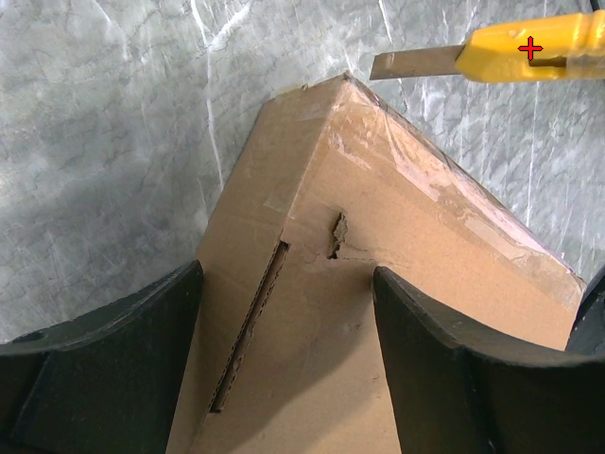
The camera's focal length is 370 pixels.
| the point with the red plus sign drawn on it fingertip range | 10.6 cm |
